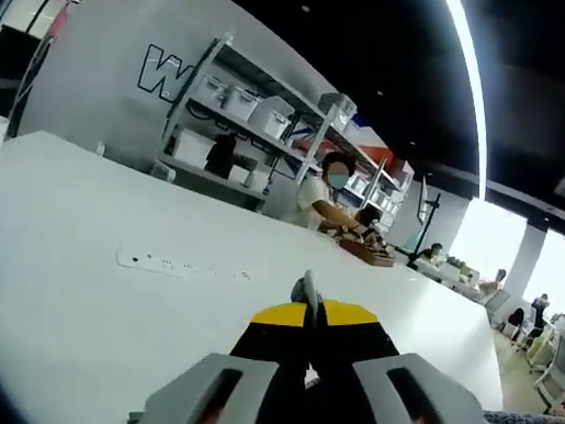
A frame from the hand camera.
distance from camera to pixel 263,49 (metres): 2.35
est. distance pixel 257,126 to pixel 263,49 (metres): 1.17
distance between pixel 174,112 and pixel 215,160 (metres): 0.75
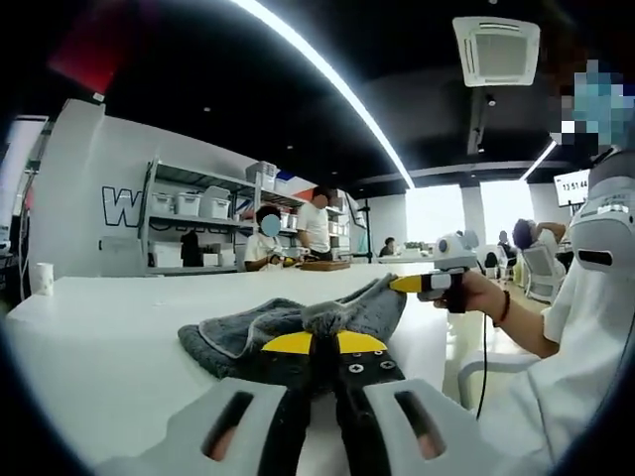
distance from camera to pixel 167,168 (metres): 1.77
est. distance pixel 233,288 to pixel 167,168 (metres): 1.97
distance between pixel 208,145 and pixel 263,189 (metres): 1.21
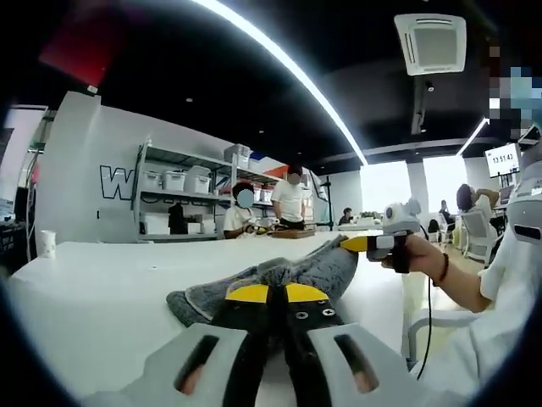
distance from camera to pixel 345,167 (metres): 5.66
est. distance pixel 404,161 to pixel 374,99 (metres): 3.31
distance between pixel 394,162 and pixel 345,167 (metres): 1.78
